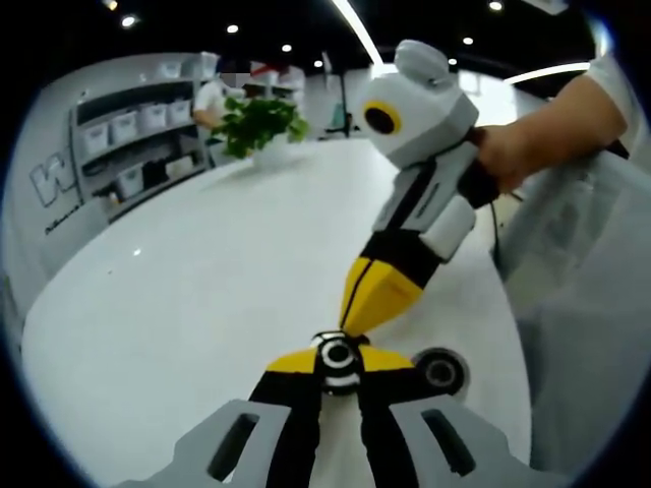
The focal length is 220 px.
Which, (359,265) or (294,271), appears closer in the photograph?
(359,265)

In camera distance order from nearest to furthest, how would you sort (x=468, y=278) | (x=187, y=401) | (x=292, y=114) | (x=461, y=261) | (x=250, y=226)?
(x=187, y=401) < (x=468, y=278) < (x=461, y=261) < (x=250, y=226) < (x=292, y=114)

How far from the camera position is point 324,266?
0.229 meters

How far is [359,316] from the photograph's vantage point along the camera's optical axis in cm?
11.3

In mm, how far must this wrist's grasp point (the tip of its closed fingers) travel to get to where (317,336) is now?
22

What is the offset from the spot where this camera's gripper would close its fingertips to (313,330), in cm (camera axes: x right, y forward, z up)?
(-1.8, 4.4, -0.5)

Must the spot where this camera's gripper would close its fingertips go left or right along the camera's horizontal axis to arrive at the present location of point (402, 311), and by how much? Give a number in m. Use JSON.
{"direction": "right", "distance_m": 0.035}

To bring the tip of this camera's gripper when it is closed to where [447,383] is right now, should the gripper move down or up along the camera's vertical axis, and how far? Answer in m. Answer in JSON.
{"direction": "down", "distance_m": 0.018}

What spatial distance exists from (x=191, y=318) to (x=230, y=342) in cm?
5.8

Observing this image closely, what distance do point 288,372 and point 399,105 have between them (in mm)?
154

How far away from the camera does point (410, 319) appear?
16.1cm

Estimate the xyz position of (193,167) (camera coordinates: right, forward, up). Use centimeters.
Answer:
(-158.2, 196.5, 94.0)

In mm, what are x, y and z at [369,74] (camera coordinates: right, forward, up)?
(867, 3765, 4081)

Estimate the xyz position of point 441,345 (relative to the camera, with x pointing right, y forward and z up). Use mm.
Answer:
(82, 136, -71)

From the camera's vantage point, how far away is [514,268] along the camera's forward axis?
7.35 inches

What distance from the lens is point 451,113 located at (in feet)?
0.298

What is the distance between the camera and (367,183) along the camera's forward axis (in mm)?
478

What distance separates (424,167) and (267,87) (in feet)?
11.887

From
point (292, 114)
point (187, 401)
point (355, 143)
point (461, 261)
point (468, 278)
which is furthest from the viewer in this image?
point (355, 143)

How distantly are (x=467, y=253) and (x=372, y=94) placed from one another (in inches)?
8.15

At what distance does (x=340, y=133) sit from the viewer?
6.134ft

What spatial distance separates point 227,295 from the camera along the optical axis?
0.198 metres

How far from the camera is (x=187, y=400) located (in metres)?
0.102

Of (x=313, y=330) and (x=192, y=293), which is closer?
(x=313, y=330)

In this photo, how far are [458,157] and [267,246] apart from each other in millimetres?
238

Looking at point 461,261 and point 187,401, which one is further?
point 461,261

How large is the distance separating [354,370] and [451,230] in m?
0.092
